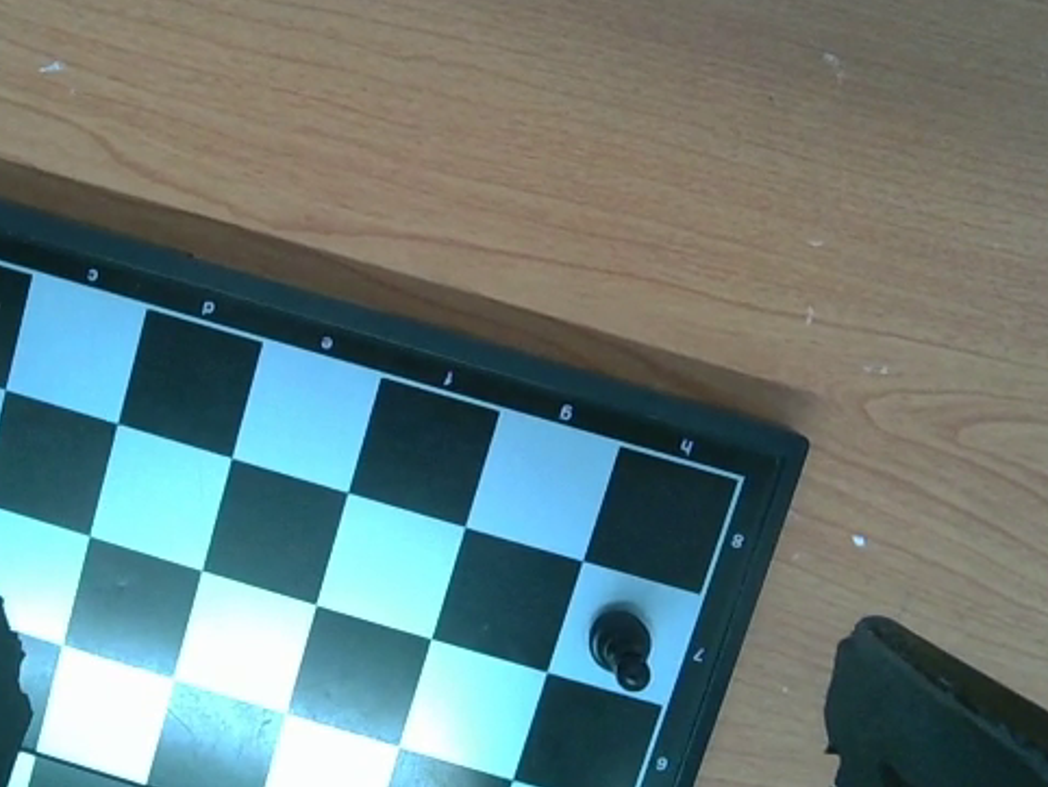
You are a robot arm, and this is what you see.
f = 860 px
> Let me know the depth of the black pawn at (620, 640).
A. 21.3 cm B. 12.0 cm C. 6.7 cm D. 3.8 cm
A.
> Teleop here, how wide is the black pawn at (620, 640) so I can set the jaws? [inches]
0.6 in
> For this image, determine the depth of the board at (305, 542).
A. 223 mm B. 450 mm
A.
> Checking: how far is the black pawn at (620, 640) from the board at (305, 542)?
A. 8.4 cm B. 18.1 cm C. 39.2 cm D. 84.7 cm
A.
